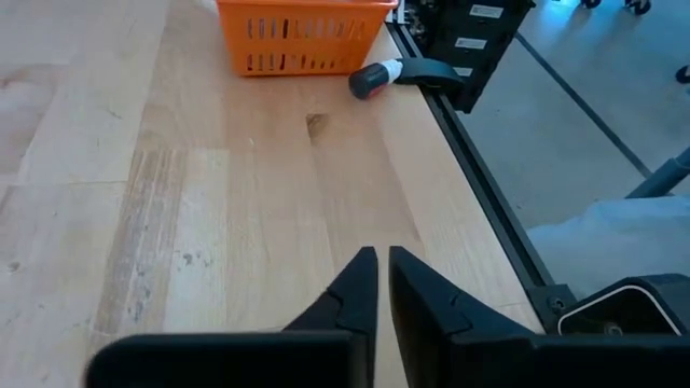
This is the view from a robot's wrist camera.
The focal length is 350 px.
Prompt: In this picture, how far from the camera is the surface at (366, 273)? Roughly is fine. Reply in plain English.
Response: Measured from the camera, the surface at (366, 273) is 3 in away.

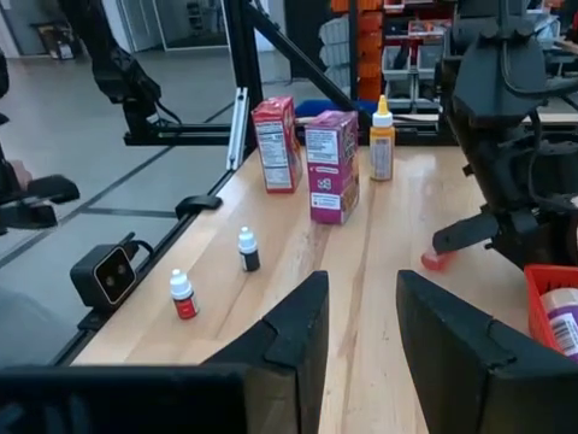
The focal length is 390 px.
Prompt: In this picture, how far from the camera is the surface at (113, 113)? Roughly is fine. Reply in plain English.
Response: Measured from the camera, the surface at (113, 113) is 173 in away.

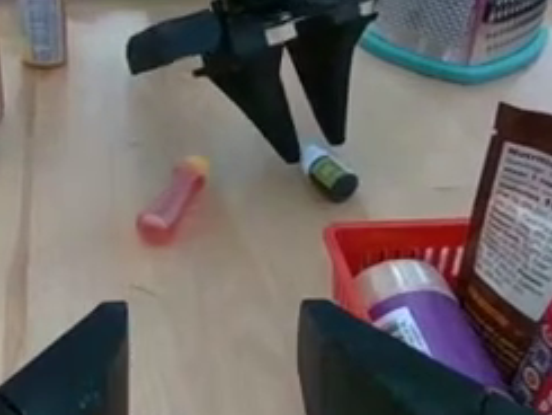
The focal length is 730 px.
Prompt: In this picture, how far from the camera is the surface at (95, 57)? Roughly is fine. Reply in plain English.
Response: Measured from the camera, the surface at (95, 57) is 21 in away.

